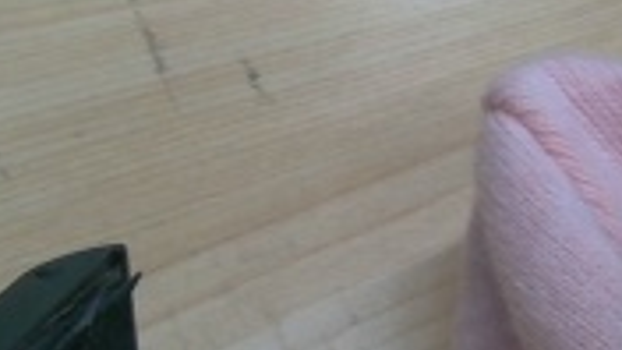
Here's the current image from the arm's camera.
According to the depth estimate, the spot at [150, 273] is 16.5 cm from the camera.
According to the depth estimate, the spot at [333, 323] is 16.0 cm from the camera.
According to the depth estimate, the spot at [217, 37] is 20.4 cm from the camera.
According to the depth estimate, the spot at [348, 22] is 20.9 cm from the camera.
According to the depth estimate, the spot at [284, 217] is 17.4 cm from the camera.
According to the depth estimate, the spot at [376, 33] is 20.8 cm from the camera.
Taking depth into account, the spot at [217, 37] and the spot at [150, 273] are 6.9 cm apart.
